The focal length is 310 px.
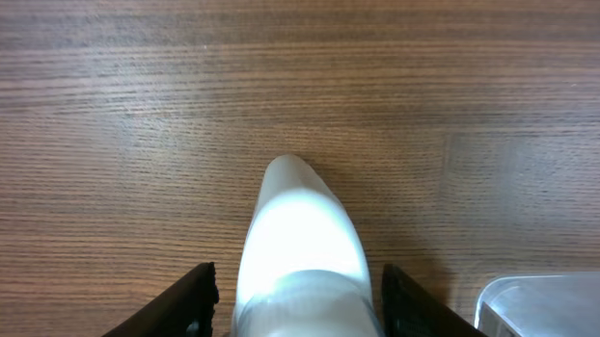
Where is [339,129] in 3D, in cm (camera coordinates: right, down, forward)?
(2.0, -2.0, 16.1)

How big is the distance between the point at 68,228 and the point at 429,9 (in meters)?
0.216

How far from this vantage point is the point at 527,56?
0.160 m

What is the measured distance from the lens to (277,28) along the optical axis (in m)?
0.153

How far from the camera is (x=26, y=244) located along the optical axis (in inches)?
6.42

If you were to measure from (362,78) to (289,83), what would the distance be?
0.120 ft

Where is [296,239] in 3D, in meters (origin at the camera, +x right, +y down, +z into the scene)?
(-0.001, 0.017, 0.074)

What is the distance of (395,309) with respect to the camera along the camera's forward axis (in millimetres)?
81

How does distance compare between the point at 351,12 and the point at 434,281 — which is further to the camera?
the point at 434,281

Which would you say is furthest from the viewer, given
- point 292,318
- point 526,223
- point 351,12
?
point 526,223

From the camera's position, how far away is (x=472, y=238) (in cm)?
17.3

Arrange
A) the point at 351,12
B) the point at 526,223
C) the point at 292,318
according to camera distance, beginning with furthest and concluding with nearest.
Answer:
1. the point at 526,223
2. the point at 351,12
3. the point at 292,318

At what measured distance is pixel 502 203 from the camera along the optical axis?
0.171m

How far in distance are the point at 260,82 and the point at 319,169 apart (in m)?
0.053

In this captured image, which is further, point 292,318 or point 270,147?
point 270,147

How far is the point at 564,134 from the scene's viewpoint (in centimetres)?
16.6

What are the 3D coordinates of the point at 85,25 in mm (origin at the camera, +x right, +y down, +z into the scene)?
(-103, -69, 149)

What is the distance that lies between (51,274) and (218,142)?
0.378 feet

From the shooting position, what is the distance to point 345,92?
6.24 inches

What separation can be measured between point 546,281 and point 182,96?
0.741ft

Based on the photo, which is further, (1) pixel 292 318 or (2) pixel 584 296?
(2) pixel 584 296

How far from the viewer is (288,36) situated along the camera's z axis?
0.153 meters

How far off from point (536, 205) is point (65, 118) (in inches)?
9.98
